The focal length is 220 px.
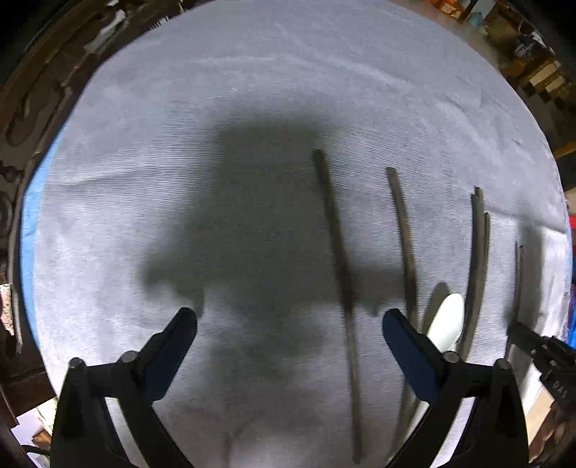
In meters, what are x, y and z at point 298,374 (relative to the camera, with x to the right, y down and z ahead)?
(0.007, 0.083, 0.127)

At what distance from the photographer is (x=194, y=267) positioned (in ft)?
0.427

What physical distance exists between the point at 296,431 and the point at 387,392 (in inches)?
2.91

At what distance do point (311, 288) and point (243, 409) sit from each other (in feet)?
0.333

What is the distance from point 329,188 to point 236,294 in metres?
0.088

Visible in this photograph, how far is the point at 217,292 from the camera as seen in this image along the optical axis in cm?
12.9

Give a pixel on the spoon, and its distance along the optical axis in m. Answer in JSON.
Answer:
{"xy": [446, 320], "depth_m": 0.130}

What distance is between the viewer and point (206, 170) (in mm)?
134

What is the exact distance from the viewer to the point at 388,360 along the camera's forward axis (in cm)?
12.9

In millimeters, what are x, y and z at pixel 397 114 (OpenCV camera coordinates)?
(90, -109, 142)

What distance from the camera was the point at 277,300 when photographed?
13.0 centimetres

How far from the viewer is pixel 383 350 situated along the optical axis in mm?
129

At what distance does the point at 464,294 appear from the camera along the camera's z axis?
13.3cm

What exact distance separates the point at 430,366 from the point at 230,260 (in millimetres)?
117

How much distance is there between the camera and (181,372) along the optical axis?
125 millimetres
